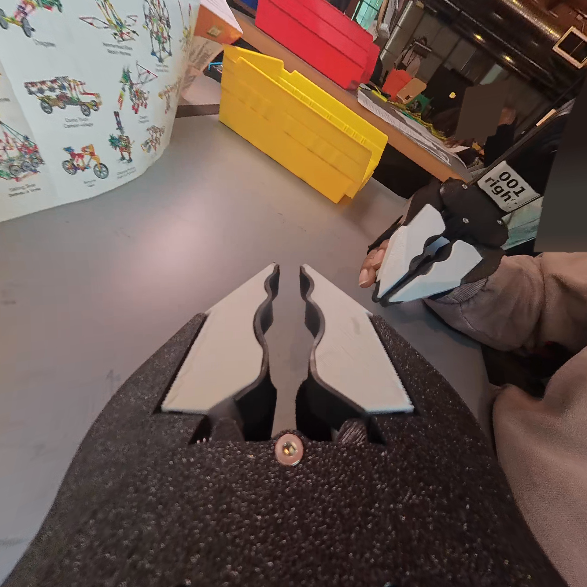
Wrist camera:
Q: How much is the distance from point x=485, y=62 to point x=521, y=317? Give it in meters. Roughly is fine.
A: 6.85 meters
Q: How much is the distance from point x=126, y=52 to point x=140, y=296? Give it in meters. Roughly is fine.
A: 0.18 meters
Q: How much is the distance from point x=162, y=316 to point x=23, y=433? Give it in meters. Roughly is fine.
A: 0.09 meters
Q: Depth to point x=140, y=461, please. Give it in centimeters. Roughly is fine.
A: 5 centimeters
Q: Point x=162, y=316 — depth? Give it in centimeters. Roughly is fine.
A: 19 centimeters
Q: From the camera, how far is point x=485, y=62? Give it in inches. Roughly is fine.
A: 179 inches
